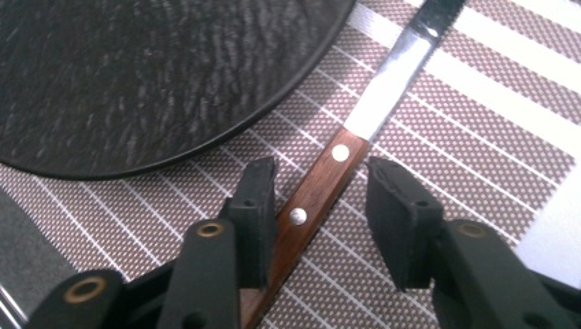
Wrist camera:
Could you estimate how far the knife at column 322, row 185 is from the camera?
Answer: ~9.9 centimetres
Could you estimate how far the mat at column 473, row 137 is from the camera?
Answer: ~11.3 centimetres
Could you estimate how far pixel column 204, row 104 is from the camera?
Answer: ~11.0 centimetres
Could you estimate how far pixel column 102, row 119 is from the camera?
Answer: ~11.7 centimetres
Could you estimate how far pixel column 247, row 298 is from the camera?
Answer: ~9.1 centimetres
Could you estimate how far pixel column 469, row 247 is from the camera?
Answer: ~6.1 centimetres
